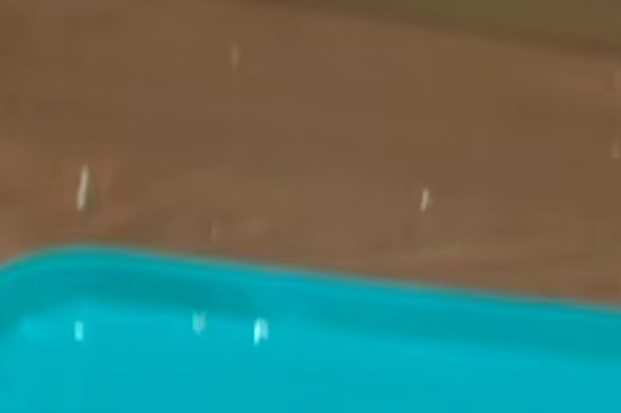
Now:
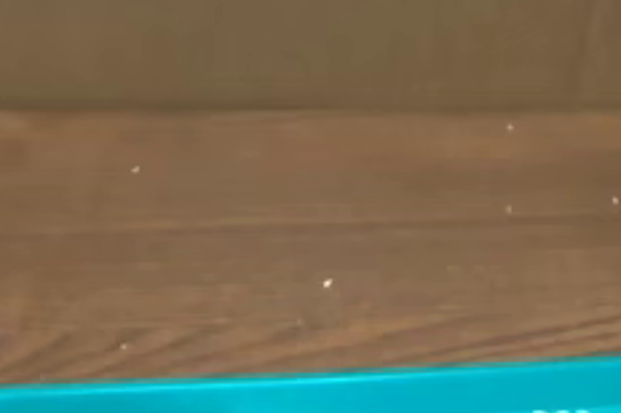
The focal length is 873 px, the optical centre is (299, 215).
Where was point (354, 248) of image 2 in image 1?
[453, 168]
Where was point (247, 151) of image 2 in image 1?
[349, 54]
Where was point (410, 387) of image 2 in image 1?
[505, 317]
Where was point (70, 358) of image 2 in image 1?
[159, 232]
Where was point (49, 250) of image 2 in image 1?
[143, 122]
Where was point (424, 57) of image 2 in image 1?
out of view
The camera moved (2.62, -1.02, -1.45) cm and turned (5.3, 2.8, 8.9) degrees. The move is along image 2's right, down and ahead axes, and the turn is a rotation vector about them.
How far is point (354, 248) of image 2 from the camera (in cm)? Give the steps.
In image 1: (453, 168)
Lens distortion: small
Without the rotation = (453, 168) rotated by (-5.3, -2.8, -8.9) degrees = (406, 229)
Shift in x = 406 − 354 = 52 px
Pixels from centre = 406 − 299 = 107 px
Depth = (focal length × move right − pixels from centre × move ahead) ÷ shift = (873 × 2.62 − 107 × (-1.45)) ÷ 52 = (2287.26 − (-155.15)) ÷ 52 = 2442.41 ÷ 52 = 47.0 cm
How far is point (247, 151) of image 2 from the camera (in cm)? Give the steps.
In image 1: (349, 54)
Lens distortion: small
Without the rotation = (349, 54) rotated by (-5.3, -2.8, -8.9) degrees = (287, 134)
Shift in x = 287 − 247 = 40 px
Pixels from centre = 287 − 299 = -12 px
Depth = (focal length × move right − pixels from centre × move ahead) ÷ shift = (873 × 2.62 − (-12) × (-1.45)) ÷ 40 = (2287.26 − 17.4) ÷ 40 = 2269.86 ÷ 40 = 56.7 cm
